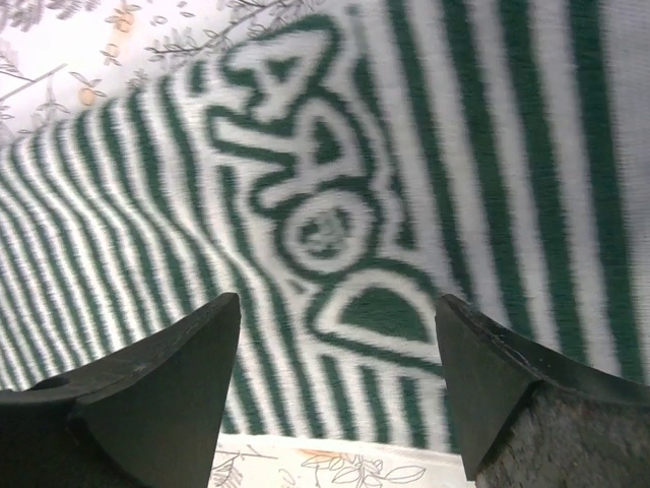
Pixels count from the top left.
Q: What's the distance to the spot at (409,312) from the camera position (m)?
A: The spot at (409,312) sits about 0.175 m away.
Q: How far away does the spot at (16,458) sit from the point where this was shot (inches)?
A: That's 2.1 in.
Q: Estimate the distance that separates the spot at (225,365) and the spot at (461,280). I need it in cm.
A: Roughly 9.1 cm in a straight line.
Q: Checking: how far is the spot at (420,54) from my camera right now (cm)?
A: About 15.0 cm from the camera.
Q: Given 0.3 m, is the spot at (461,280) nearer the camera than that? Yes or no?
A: Yes
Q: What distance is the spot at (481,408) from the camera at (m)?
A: Around 0.099 m.
